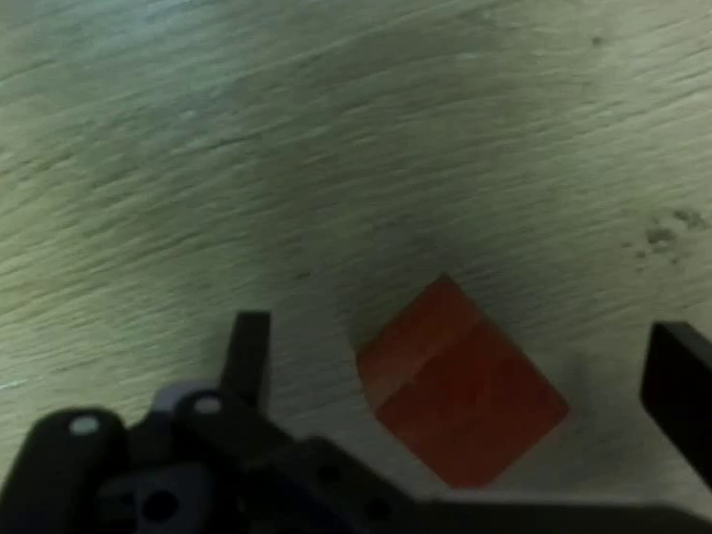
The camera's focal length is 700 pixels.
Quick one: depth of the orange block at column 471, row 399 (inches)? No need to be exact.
The camera is 7 in from the orange block at column 471, row 399.

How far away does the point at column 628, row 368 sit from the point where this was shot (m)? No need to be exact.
The point at column 628, row 368 sits about 0.24 m away.

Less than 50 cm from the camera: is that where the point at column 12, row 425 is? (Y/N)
Y.

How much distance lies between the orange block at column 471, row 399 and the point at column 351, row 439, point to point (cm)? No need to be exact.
6 cm or so.

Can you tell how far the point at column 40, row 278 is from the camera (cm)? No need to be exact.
20 cm.

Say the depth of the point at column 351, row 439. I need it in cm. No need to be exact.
It's about 23 cm away.

